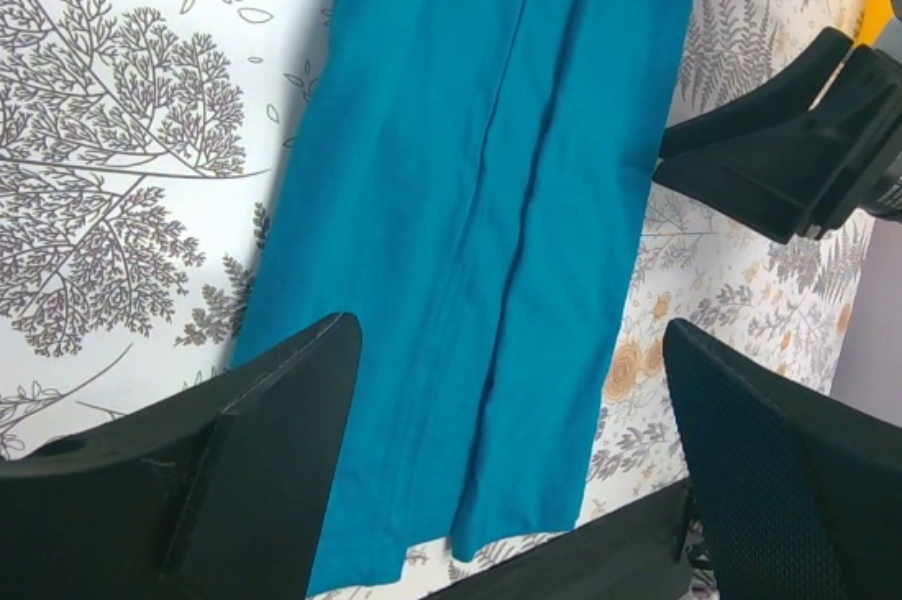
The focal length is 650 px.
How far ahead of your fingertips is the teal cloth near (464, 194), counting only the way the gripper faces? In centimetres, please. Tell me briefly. Around 11.9 cm forward.
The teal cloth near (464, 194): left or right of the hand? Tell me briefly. Left, I think.
